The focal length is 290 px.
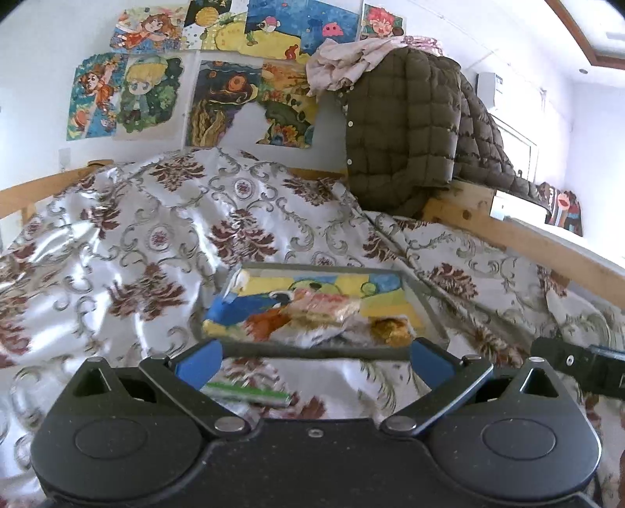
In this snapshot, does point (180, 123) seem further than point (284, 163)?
No

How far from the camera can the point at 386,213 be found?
3.104ft

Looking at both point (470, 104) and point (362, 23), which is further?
point (362, 23)

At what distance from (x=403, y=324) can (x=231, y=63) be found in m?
1.15

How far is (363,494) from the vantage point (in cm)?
4.0

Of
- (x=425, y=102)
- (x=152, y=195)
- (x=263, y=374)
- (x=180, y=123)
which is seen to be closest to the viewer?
(x=263, y=374)

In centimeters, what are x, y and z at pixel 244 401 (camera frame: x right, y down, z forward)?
(-8.2, 15.0, 30.1)

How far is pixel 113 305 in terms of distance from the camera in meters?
0.38

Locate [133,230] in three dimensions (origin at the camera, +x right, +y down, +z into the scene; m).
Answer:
(-0.408, -0.087, 0.557)

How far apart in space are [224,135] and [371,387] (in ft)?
3.57

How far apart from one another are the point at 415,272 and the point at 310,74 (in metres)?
0.92

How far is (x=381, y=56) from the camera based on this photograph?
808 millimetres

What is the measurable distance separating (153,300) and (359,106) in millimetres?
885

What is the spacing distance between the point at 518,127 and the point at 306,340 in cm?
217.9

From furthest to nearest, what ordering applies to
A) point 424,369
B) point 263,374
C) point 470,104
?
point 470,104 → point 263,374 → point 424,369

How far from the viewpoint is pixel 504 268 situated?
549 mm

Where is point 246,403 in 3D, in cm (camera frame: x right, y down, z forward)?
(-7.9, 15.1, 30.1)

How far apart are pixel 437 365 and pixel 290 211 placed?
0.69 m

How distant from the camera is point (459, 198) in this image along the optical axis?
0.75 m

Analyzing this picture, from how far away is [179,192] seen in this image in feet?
2.22

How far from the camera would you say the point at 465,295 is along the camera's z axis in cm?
51.6

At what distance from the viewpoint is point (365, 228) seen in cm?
83.0

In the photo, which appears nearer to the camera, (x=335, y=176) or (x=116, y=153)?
(x=116, y=153)
